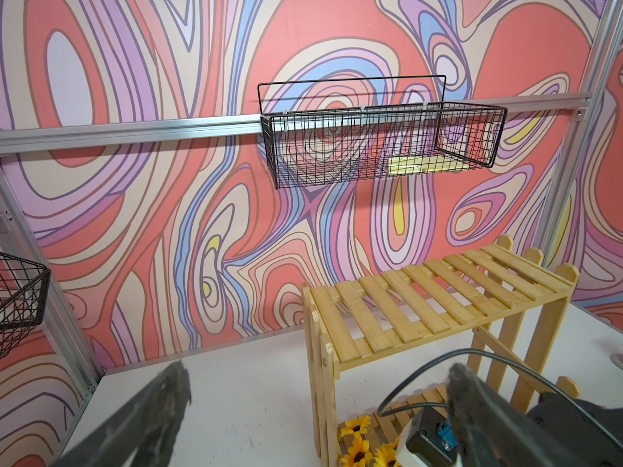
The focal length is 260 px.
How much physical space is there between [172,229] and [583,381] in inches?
32.67

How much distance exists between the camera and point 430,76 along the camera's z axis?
1.784 ft

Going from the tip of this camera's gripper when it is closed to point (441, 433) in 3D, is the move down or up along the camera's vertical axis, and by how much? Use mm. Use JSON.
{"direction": "down", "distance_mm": 104}

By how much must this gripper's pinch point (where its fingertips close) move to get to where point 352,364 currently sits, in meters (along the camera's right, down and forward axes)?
(0.035, 0.054, 0.127)

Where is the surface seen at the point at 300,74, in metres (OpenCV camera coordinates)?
(-0.020, -0.280, 0.485)

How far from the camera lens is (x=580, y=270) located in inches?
27.57

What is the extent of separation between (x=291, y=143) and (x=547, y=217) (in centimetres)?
76.8

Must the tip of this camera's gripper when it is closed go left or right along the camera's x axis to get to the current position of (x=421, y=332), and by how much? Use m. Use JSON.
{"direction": "right", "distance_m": 0.101}

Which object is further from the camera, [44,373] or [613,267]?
[613,267]

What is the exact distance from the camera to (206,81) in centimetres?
45.4

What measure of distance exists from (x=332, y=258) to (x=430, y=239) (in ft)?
0.903

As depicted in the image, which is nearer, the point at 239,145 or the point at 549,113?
the point at 239,145

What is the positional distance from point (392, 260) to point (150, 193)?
1.890ft

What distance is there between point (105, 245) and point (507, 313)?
2.111 ft

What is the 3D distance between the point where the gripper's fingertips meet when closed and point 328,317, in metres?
0.173

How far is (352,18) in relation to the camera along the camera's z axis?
470mm

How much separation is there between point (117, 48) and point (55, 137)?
0.163 metres

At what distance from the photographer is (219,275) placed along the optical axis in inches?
23.09

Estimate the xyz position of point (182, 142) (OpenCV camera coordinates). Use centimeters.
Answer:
(-23.7, -15.6, 47.7)

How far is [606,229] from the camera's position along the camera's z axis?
2.080 ft

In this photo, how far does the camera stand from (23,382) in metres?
0.444

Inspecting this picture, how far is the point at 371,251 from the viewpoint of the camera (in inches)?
26.45

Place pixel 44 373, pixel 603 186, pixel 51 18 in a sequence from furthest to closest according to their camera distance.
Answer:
pixel 603 186 > pixel 44 373 > pixel 51 18

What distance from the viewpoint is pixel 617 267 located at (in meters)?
0.624

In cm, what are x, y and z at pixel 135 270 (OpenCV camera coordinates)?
(-36.0, 7.0, 53.6)

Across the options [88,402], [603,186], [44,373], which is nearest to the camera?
[44,373]

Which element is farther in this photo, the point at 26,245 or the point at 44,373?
the point at 44,373
